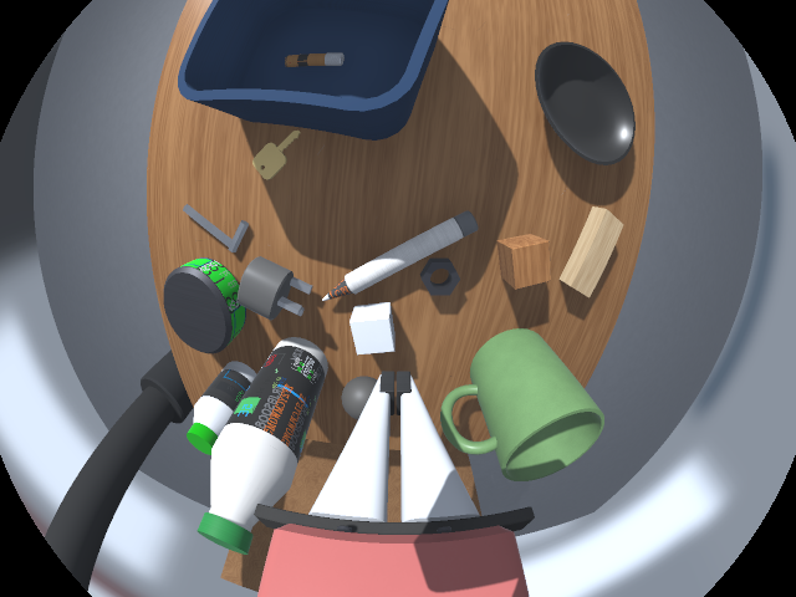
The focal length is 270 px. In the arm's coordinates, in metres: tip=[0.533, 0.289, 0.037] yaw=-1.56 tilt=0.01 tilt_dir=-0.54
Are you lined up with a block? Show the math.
Block: pixel (372, 328)
Spot straight below the gripper: (395, 325)
Error right in the picture ≈ -0.017 m
Error up in the picture ≈ 0.013 m
Picture right, in the arm's axes = (cos(yaw), sin(yaw)) = (cos(-1.56), sin(-1.56)) = (0.011, -1.000)
Picture up, in the arm's axes = (-sin(yaw), cos(yaw)) = (1.000, 0.011)
Move = error right * picture right + error up * picture up = -0.017 * (0.011, -1.000) + 0.013 * (1.000, 0.011) = (0.013, 0.017) m
Target = tip + move = (0.533, 0.289) + (0.013, 0.017) = (0.546, 0.306) m
Length of the move = sqrt(0.013^2 + 0.017^2) = 0.021 m
Lined up (within 0.02 m)? 0.021 >= 0.02, so no
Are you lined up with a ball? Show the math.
Ball: pixel (357, 394)
Spot straight below the gripper: (395, 325)
Error right in the picture ≈ -0.032 m
Error up in the picture ≈ -0.050 m
Picture right, in the arm's axes = (cos(yaw), sin(yaw)) = (cos(-1.56), sin(-1.56)) = (0.011, -1.000)
Picture up, in the arm's axes = (-sin(yaw), cos(yaw)) = (1.000, 0.011)
Move = error right * picture right + error up * picture up = -0.032 * (0.011, -1.000) + (-0.050) * (1.000, 0.011) = (-0.050, 0.031) m
Target = tip + move = (0.533, 0.289) + (-0.050, 0.031) = (0.483, 0.320) m
Length of the move = sqrt((-0.050)^2 + 0.031^2) = 0.059 m
Lined up (within 0.02 m)? 0.059 >= 0.02, so no
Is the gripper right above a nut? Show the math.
Nut: pixel (444, 285)
Spot straight below the gripper: (395, 325)
Error right in the picture ≈ 0.037 m
Error up in the picture ≈ 0.040 m
Picture right, in the arm's axes = (cos(yaw), sin(yaw)) = (cos(-1.56), sin(-1.56)) = (0.011, -1.000)
Picture up, in the arm's axes = (-sin(yaw), cos(yaw)) = (1.000, 0.011)
Move = error right * picture right + error up * picture up = 0.037 * (0.011, -1.000) + 0.040 * (1.000, 0.011) = (0.040, -0.037) m
Target = tip + move = (0.533, 0.289) + (0.040, -0.037) = (0.573, 0.252) m
Length of the move = sqrt(0.040^2 + (-0.037)^2) = 0.054 m
Lined up (within 0.02 m)? 0.054 >= 0.02, so no
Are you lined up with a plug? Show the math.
Plug: pixel (269, 287)
Spot straight below the gripper: (395, 325)
Error right in the picture ≈ -0.090 m
Error up in the picture ≈ 0.047 m
Picture right, in the arm's axes = (cos(yaw), sin(yaw)) = (cos(-1.56), sin(-1.56)) = (0.011, -1.000)
Picture up, in the arm's axes = (-sin(yaw), cos(yaw)) = (1.000, 0.011)
Move = error right * picture right + error up * picture up = -0.090 * (0.011, -1.000) + 0.047 * (1.000, 0.011) = (0.046, 0.091) m
Target = tip + move = (0.533, 0.289) + (0.046, 0.091) = (0.579, 0.380) m
Length of the move = sqrt(0.046^2 + 0.091^2) = 0.102 m
Lined up (within 0.02 m)? 0.102 >= 0.02, so no
